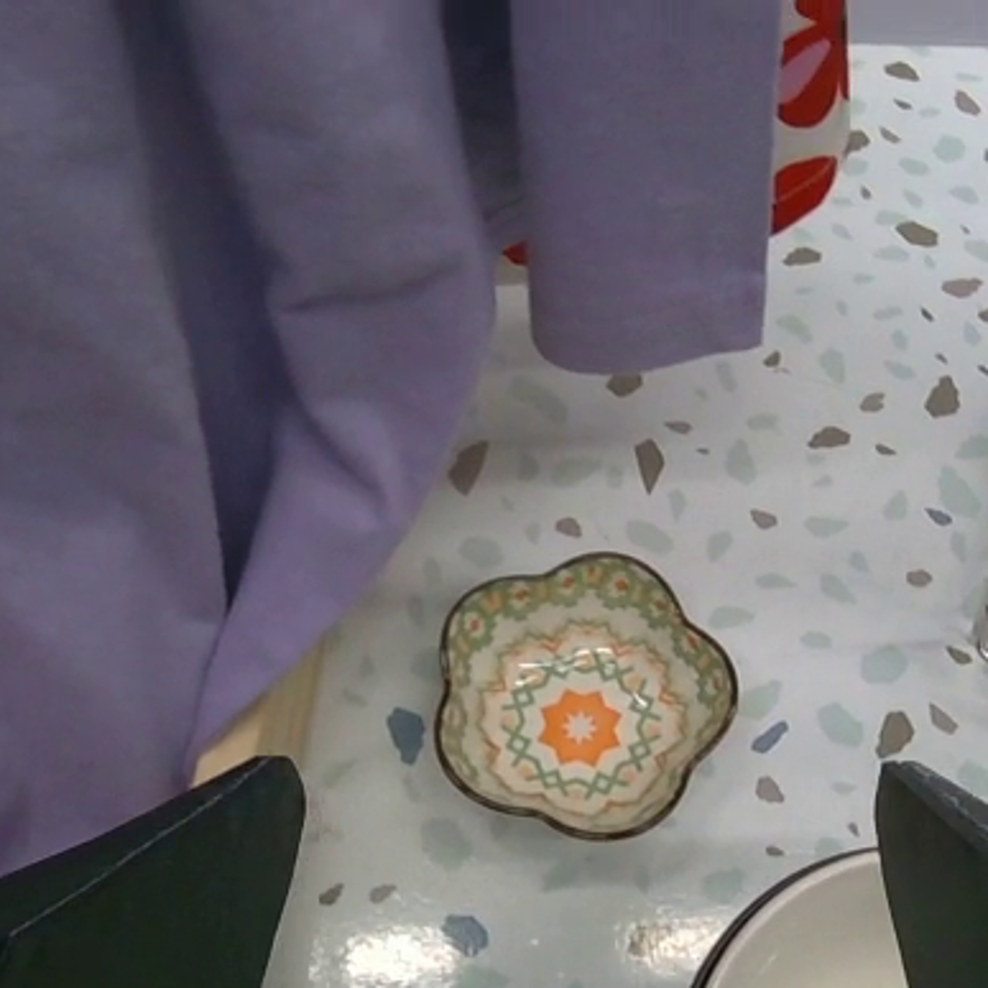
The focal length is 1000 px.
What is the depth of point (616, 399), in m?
0.428
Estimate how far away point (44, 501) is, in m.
0.252
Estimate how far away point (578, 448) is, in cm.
41.5
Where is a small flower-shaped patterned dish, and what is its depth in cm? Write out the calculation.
Position in the image: (583, 708)
Edges: (495, 807), (654, 576)
Span in the image = sqrt((654 - 495)^2 + (807 - 576)^2) = 280 px
Real span ≈ 9.5 cm
Depth = focal length * real span / span in the image = 1000 * 9.5 / 280 = 33.9 cm
